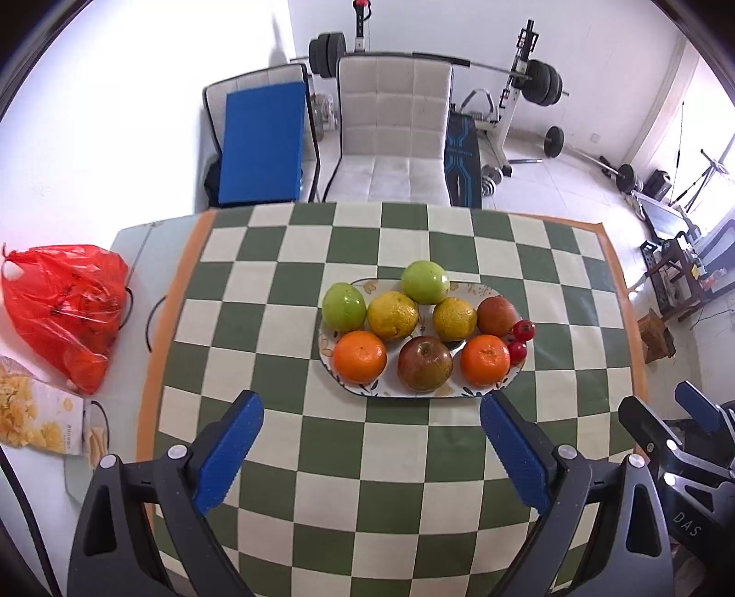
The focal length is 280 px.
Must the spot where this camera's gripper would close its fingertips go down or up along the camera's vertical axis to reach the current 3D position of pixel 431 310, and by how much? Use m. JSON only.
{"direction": "up", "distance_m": 0.037}

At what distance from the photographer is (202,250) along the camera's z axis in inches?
17.33

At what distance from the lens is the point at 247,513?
0.274 metres

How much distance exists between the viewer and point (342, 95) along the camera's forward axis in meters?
0.759

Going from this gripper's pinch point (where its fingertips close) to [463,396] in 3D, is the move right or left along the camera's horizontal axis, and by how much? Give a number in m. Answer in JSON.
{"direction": "right", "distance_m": 0.111}

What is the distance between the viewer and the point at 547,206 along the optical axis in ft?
4.712

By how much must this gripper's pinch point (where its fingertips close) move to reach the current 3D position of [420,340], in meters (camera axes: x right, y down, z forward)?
(0.056, -0.003, 0.177)

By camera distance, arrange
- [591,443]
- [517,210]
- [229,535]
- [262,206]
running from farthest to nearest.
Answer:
[517,210], [262,206], [591,443], [229,535]

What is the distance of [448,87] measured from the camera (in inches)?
27.28

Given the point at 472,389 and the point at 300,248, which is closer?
the point at 472,389

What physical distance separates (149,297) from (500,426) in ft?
1.843

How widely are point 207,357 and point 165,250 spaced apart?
27.3 cm

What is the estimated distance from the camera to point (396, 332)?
320 mm

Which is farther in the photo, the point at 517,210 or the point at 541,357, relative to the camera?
the point at 517,210

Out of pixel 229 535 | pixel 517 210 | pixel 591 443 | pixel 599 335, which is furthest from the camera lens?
pixel 517 210

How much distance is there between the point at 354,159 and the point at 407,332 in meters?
0.881

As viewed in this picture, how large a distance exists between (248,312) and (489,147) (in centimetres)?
207.3

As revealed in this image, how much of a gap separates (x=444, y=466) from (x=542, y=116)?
248.1 cm

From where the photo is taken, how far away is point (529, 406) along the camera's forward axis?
1.074 ft

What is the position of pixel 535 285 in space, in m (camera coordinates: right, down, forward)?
(0.269, -0.043, 0.400)

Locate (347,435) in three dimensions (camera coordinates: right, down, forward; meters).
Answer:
(-0.027, 0.151, 0.322)

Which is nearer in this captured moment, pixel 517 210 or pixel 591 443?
pixel 591 443

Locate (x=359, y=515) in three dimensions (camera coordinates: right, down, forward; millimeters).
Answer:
(-13, 248, 279)

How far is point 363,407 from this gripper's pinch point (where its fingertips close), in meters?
0.222

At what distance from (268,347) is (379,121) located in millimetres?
893

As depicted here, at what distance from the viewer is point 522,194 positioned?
57.68 inches

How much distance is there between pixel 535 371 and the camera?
1.136ft
